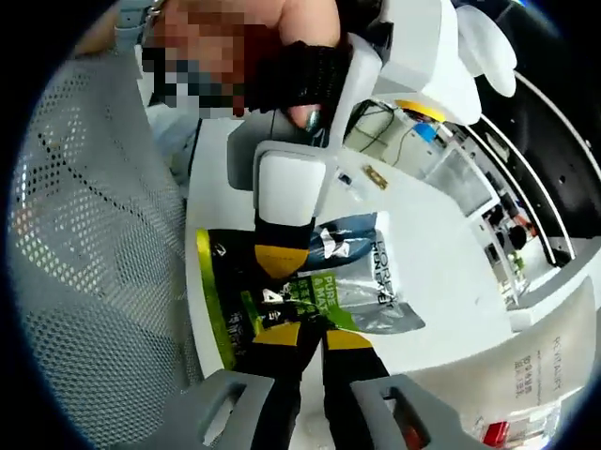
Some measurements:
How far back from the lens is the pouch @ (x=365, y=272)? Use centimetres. Roughly 15 centimeters from the viewpoint.
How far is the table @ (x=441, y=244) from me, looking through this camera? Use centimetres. That's 40 centimeters.
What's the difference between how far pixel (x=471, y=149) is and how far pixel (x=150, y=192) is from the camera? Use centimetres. Estimated 345 centimeters.
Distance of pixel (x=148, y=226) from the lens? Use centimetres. Close to 12 centimeters.
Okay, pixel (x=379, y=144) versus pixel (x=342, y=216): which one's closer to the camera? Pretty sure it's pixel (x=342, y=216).
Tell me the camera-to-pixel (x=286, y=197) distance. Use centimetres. Pixel (x=286, y=197) sits about 6 centimeters away.
